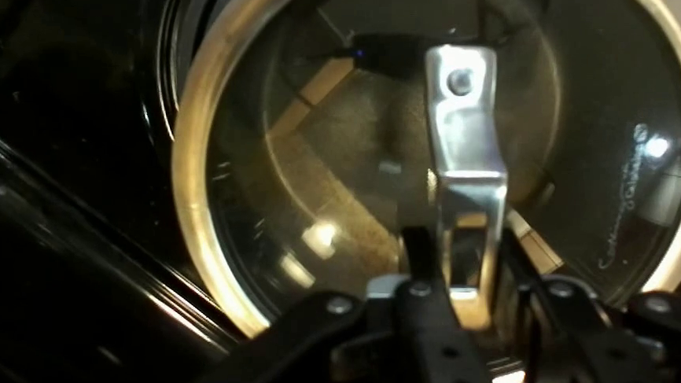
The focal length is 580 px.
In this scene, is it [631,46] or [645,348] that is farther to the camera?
[631,46]

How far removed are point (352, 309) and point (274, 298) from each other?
0.10 meters

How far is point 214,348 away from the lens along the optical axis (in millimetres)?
346

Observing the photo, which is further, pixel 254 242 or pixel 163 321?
pixel 163 321

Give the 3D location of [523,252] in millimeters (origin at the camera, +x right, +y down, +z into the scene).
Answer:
(48, 16, 151)

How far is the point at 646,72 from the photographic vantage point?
0.605 ft

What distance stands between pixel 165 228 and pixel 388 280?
0.744 feet

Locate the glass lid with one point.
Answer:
(338, 133)

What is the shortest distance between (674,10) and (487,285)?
96 millimetres

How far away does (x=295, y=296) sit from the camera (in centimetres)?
21.8

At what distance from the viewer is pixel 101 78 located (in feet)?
1.00

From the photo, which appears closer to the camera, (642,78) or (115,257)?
(642,78)

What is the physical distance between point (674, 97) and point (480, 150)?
82 millimetres

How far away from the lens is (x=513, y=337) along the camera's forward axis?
14.4cm

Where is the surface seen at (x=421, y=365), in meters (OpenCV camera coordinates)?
(0.013, 0.029, 0.094)

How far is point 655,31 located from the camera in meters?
0.17

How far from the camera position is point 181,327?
1.123ft

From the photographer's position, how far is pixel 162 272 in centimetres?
34.2
